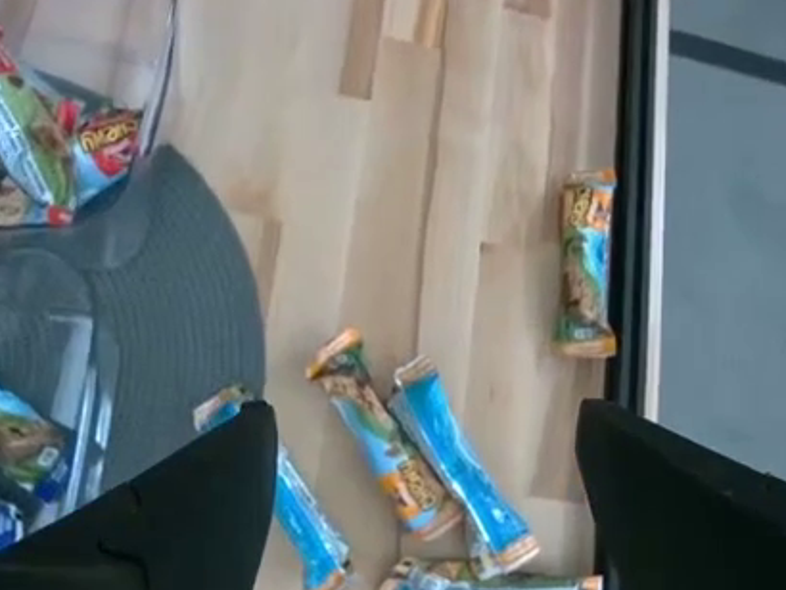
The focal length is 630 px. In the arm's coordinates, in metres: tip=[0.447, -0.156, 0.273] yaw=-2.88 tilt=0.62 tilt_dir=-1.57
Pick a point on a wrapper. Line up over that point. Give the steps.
Wrapper: at (428, 510)
Where the gripper would land: (319, 461)
Gap right in the picture ≈ 0.064 m
Gap up in the picture ≈ -0.028 m
Picture right, in the arm's axes = (cos(yaw), sin(yaw)) = (cos(-2.88), sin(-2.88)) = (-0.966, -0.259)
Picture up, in the arm's axes = (-sin(yaw), cos(yaw)) = (0.259, -0.966)
Move = gap right × picture right + gap up × picture up = 0.064 × (-0.966, -0.259) + (-0.028) × (0.259, -0.966) = (-0.069, 0.010) m
Target = tip + move = (0.447, -0.156) + (-0.069, 0.010) = (0.378, -0.146) m
Length of the move = √((-0.069)² + 0.010²) = 0.070 m
Lined up to begin with (within 0.02 m)? 0.070 ≥ 0.02, so no
